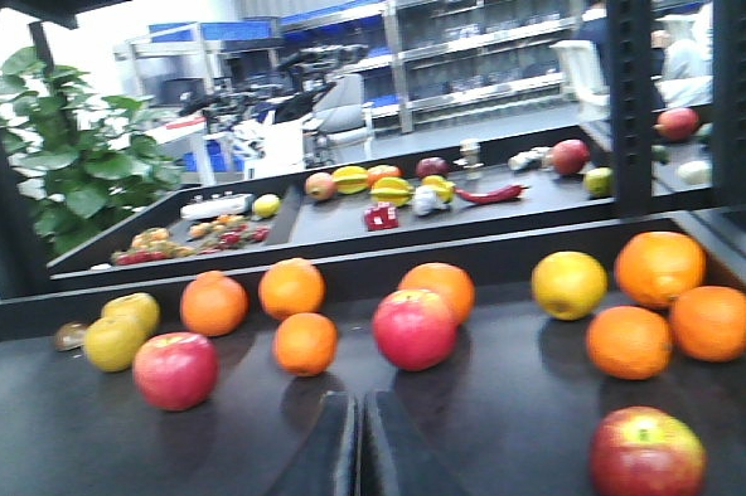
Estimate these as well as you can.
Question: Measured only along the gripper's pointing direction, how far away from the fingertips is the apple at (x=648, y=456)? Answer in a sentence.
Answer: Along where the gripper points, the separation between its tips and the apple at (x=648, y=456) is 0.243 m.

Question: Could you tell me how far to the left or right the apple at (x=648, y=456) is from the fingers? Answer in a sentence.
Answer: The horizontal offset in the image from the tool tip to the apple at (x=648, y=456) is 0.196 m right.

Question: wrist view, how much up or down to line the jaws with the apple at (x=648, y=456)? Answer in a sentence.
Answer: On the wrist cam picture, the apple at (x=648, y=456) is away from where the fingers aim, vertically, by 0.185 m down.

